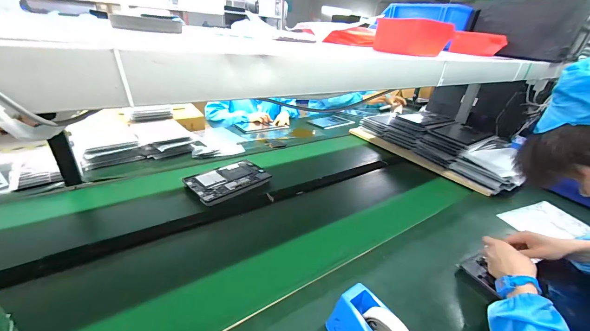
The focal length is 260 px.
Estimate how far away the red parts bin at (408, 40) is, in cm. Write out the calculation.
Edges: (375, 31), (451, 40)
True size ~ 17.1 cm
Size in pixels = sqrt((451 - 375)**2 + (40 - 31)**2) = 77 px
Distance = focal length * true size / size in pixels = 260 * 17.1 / 77 = 57.7 cm
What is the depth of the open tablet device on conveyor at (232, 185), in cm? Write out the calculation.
Edges: (192, 192), (265, 171)
True size ~ 26.0 cm
Size in pixels = sqrt((265 - 192)**2 + (192 - 171)**2) = 76 px
Distance = focal length * true size / size in pixels = 260 * 26.0 / 76 = 88.9 cm
